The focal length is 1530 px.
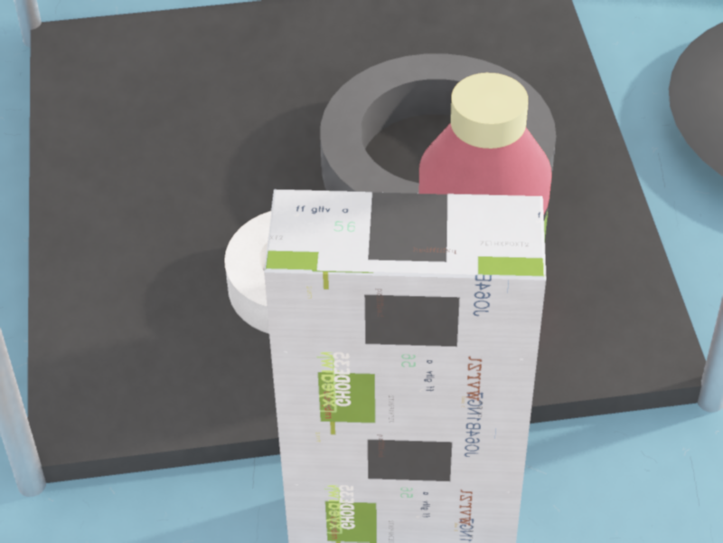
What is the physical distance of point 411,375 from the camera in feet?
1.73

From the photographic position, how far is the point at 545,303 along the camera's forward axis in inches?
27.77

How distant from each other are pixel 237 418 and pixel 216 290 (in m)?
0.07

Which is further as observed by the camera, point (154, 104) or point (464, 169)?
point (154, 104)

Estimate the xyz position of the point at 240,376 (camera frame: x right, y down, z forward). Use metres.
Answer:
(-0.054, 0.047, 0.679)

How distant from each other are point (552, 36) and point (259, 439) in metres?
0.30

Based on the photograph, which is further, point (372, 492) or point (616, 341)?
point (616, 341)

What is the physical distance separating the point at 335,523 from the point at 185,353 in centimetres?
12.9

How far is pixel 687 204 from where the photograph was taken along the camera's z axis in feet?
2.51

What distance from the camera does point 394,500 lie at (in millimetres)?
586

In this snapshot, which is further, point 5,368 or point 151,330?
point 151,330

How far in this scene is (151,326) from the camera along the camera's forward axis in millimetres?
700

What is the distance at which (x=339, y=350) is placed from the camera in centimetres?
51.9

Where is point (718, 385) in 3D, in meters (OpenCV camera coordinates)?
(0.155, 0.049, 0.663)

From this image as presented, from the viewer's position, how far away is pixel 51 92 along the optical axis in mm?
808

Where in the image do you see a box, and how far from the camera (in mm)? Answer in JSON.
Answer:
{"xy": [404, 362], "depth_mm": 522}

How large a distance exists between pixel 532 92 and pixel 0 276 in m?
0.28

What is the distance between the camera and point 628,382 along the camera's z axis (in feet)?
2.21
